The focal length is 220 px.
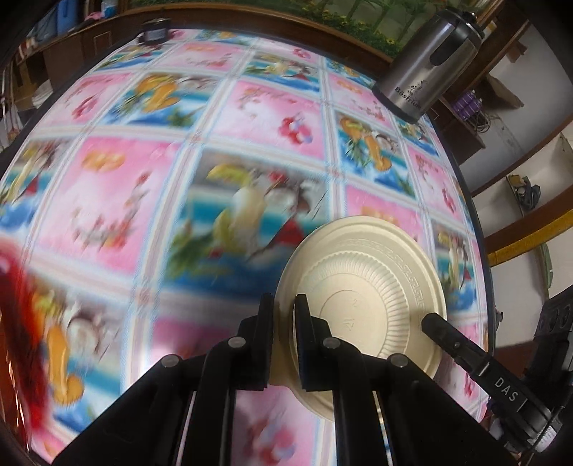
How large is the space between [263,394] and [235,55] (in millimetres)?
463

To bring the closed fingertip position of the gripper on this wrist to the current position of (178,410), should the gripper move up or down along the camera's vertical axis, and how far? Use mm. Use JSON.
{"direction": "down", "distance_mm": 21}

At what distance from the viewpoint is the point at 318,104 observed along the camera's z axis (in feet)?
0.892

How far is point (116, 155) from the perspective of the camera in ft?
0.505

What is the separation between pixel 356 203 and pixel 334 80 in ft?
0.970

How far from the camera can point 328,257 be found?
154mm

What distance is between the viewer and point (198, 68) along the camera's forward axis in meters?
0.234

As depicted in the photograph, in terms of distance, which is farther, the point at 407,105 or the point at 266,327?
the point at 407,105

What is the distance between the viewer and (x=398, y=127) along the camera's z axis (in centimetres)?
33.8

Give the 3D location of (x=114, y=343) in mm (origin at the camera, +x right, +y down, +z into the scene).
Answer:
(-118, 70, 108)

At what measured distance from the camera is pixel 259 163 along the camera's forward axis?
0.648 ft

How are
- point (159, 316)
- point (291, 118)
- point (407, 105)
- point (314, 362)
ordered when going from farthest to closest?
point (407, 105)
point (291, 118)
point (159, 316)
point (314, 362)

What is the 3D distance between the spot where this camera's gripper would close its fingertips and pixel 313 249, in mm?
36

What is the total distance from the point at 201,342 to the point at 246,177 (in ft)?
0.455

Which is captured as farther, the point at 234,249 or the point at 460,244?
the point at 460,244

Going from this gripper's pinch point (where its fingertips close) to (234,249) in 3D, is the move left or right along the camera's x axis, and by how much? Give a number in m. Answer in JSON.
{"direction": "left", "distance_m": 0.037}

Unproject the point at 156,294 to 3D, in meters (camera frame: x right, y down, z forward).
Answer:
(-0.088, 0.036, 0.132)

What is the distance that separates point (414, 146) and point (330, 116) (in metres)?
0.188

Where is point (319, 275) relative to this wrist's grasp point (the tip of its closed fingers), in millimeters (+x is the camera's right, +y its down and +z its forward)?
(26, -11, 26)

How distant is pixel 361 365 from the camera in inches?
2.52

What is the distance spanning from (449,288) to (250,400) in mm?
270

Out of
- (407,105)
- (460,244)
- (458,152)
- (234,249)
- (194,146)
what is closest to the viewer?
(234,249)

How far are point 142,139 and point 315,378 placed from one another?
0.237 m

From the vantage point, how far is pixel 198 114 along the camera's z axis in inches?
7.83

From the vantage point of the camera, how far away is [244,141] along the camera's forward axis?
0.666 feet

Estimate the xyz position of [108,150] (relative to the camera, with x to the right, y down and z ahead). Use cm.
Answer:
(-17.5, -9.2, 15.3)

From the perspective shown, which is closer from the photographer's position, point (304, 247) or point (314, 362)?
point (314, 362)
